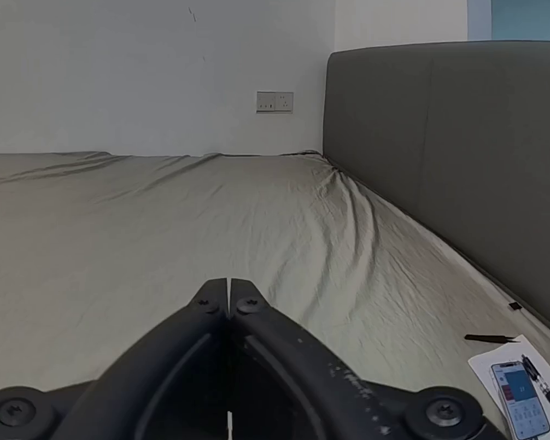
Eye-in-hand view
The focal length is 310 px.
### From the camera, how far is the surface at (181, 355), in m? Use a full sentence.
In this image, the depth of the surface at (181, 355) is roughly 0.073 m.

### please estimate depth for the surface at (313, 261)
Measure in m. Use a full sentence.
The surface at (313, 261) appears at a camera distance of 0.688 m.

### Find the distance between the surface at (208, 139) and the camera. Measure in m. Use a full sentence.
The photo places the surface at (208, 139) at a depth of 1.372 m.

### Need depth of the surface at (68, 196) from the camera. Measure in m. Use a full sentence.
The surface at (68, 196) has a depth from the camera of 0.852 m.

### What's the range from the camera to the surface at (241, 177), in m? Use a full sentence.
From the look of it, the surface at (241, 177) is 1.153 m from the camera.

### how far away is the surface at (313, 261) from the surface at (68, 196)
Measure in m. Use a full sentence.
The real-world distance between the surface at (68, 196) and the surface at (313, 261) is approximately 0.775 m.

### Tell me which of the surface at (154, 338) and the surface at (140, 318) sits nearer to the lens. Use a full sentence.
Between the surface at (154, 338) and the surface at (140, 318), the one that comes first in depth is the surface at (154, 338).

